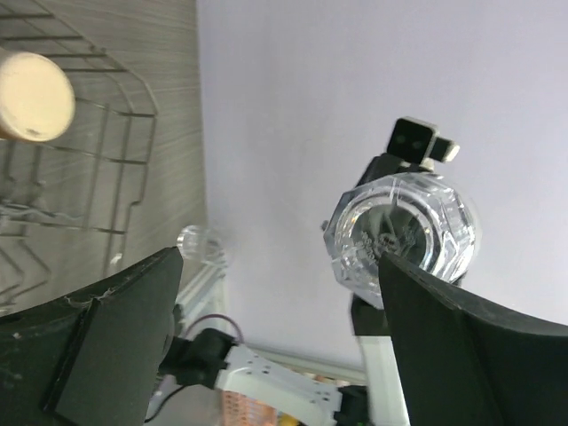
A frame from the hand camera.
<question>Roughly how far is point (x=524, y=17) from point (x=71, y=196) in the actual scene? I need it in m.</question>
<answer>About 0.721 m, straight-line.</answer>
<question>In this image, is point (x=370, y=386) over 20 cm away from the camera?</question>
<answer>Yes.</answer>
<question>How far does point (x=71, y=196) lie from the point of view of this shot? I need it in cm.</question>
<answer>Roughly 41.2 cm.</answer>
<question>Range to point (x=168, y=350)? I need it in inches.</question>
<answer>It's roughly 22.5 in from the lens.</answer>
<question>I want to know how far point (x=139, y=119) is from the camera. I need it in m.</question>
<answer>0.515 m or so.</answer>
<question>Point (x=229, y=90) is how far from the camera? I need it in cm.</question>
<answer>Its depth is about 71.9 cm.</answer>
